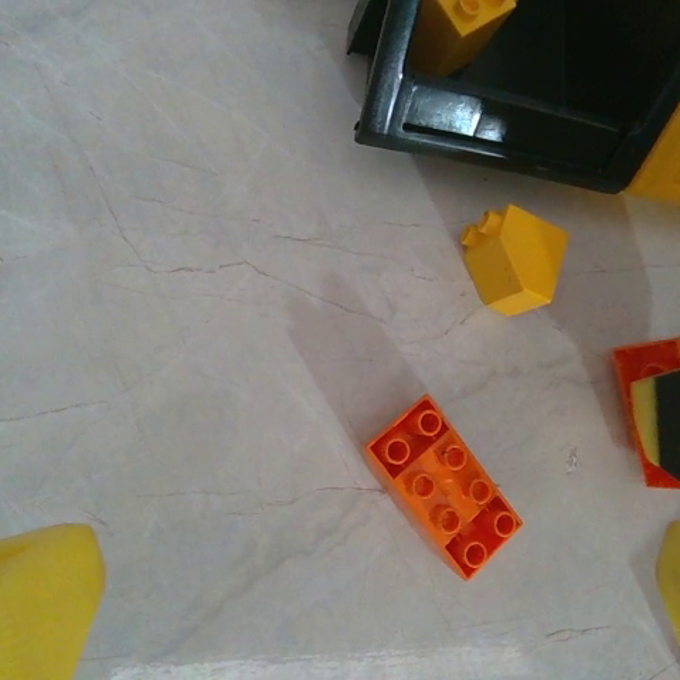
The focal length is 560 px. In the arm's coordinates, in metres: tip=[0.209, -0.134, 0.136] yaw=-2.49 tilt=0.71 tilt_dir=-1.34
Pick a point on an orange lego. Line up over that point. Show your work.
Orange lego: at (421, 461)
Spot straight below the gripper: (267, 493)
Error right in the image ≈ 0.052 m
Error up in the image ≈ 0.012 m
Image right, in the arm's axes = (cos(yaw), sin(yaw)) = (cos(-2.49), sin(-2.49)) = (-0.795, -0.606)
Image up, in the arm's axes = (-sin(yaw), cos(yaw)) = (0.606, -0.795)
Move = error right × image right + error up × image up = 0.052 × (-0.795, -0.606) + 0.012 × (0.606, -0.795) = (-0.034, -0.041) m
New position = tip + move = (0.209, -0.134) + (-0.034, -0.041) = (0.175, -0.175) m
Length of the move = √((-0.034)² + (-0.041)²) = 0.053 m
Lined up before moving (within 0.02 m)? 0.053 ≥ 0.02, so no
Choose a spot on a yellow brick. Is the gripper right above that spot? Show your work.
Yellow brick: at (454, 29)
Spot straight below the gripper: (267, 493)
Error right in the image ≈ 0.057 m
Error up in the image ≈ 0.173 m
Image right, in the arm's axes = (cos(yaw), sin(yaw)) = (cos(-2.49), sin(-2.49)) = (-0.795, -0.606)
Image up, in the arm's axes = (-sin(yaw), cos(yaw)) = (0.606, -0.795)
Move = error right × image right + error up × image up = 0.057 × (-0.795, -0.606) + 0.173 × (0.606, -0.795) = (0.060, -0.172) m
New position = tip + move = (0.209, -0.134) + (0.060, -0.172) = (0.269, -0.306) m
Length of the move = √(0.060² + (-0.172)²) = 0.182 m
Lined up (within 0.02 m)? 0.182 ≥ 0.02, so no
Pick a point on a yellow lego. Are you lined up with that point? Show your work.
Yellow lego: at (516, 251)
Spot straight below the gripper: (267, 493)
Error right in the image ≈ 0.087 m
Error up in the image ≈ 0.091 m
Image right, in the arm's axes = (cos(yaw), sin(yaw)) = (cos(-2.49), sin(-2.49)) = (-0.795, -0.606)
Image up, in the arm's axes = (-sin(yaw), cos(yaw)) = (0.606, -0.795)
Move = error right × image right + error up × image up = 0.087 × (-0.795, -0.606) + 0.091 × (0.606, -0.795) = (-0.014, -0.125) m
New position = tip + move = (0.209, -0.134) + (-0.014, -0.125) = (0.195, -0.259) m
Length of the move = √((-0.014)² + (-0.125)²) = 0.126 m
Lined up (within 0.02 m)? 0.126 ≥ 0.02, so no
